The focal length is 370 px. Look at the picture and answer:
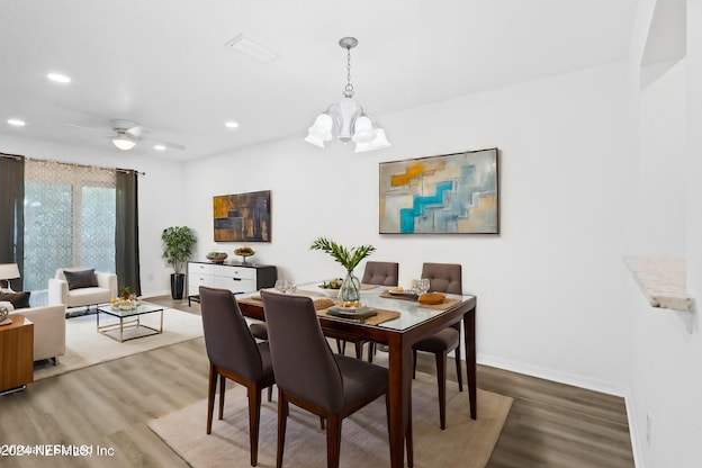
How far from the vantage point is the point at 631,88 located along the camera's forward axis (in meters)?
2.66

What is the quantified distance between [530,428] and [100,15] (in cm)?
380

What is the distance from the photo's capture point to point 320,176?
16.1ft

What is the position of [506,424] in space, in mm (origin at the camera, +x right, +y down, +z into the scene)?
(1014, 1241, 2416)

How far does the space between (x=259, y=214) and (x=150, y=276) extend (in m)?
2.76

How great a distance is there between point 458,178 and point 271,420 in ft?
8.74

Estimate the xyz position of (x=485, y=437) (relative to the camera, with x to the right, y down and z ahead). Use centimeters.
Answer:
(82, 124, 226)

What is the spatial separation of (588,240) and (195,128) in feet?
15.4

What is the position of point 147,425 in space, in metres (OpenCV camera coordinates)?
(-1.31, 1.23, 2.38)

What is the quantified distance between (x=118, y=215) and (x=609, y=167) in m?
6.87

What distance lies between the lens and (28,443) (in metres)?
2.17

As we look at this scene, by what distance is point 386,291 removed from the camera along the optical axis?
2835mm

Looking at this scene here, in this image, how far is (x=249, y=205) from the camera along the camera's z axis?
590 centimetres

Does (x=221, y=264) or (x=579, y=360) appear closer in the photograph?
(x=579, y=360)

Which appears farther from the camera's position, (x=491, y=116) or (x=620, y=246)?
(x=491, y=116)

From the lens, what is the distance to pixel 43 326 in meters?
3.24

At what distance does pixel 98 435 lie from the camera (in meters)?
2.25

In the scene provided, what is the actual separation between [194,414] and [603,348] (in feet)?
10.3

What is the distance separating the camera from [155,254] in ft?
22.7

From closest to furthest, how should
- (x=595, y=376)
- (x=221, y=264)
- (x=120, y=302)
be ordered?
(x=595, y=376) < (x=120, y=302) < (x=221, y=264)

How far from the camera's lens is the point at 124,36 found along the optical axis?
102 inches

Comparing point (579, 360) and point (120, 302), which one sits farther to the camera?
point (120, 302)

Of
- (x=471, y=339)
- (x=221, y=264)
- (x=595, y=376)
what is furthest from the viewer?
(x=221, y=264)
